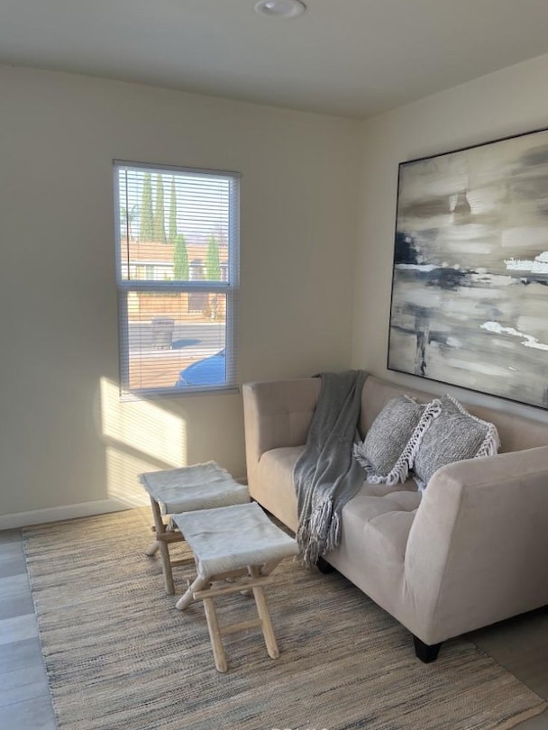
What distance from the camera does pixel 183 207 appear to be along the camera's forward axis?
344 centimetres

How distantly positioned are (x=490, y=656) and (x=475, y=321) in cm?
157

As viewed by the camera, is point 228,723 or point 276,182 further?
point 276,182

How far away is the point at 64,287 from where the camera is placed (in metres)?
3.20

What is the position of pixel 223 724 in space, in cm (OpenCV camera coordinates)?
(-17, 117, 189)

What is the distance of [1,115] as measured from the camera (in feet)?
9.69

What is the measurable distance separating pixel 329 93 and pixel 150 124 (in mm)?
1031

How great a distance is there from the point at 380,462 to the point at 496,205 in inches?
55.4

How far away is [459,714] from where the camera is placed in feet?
6.39

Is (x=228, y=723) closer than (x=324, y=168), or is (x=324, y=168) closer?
(x=228, y=723)

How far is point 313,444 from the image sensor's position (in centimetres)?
332

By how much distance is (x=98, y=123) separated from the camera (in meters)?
3.15

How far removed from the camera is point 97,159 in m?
3.18

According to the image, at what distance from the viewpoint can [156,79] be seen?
312 cm

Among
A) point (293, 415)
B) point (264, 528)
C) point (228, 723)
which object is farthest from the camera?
point (293, 415)

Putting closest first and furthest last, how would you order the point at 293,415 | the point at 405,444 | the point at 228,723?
the point at 228,723 → the point at 405,444 → the point at 293,415

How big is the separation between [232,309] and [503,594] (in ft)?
7.26

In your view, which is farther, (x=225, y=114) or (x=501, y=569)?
(x=225, y=114)

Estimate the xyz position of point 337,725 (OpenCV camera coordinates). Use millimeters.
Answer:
(207, 1176, 1892)

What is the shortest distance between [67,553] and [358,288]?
8.05 feet

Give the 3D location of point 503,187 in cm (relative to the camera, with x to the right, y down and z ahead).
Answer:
(112, -86, 282)

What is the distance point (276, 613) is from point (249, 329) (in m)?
1.79

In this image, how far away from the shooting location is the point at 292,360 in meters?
3.91
